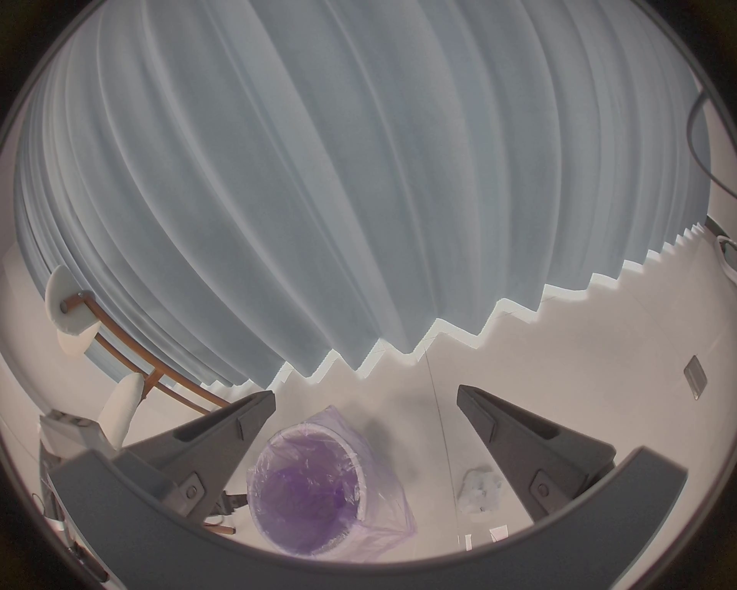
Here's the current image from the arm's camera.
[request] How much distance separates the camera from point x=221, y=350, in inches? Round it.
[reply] About 21 in.
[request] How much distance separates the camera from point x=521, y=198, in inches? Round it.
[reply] About 13 in.
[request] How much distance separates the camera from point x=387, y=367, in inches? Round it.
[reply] About 24 in.
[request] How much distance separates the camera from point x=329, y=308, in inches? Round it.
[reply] About 18 in.
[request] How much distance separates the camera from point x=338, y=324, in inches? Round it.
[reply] About 20 in.
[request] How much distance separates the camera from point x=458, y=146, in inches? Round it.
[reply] About 10 in.
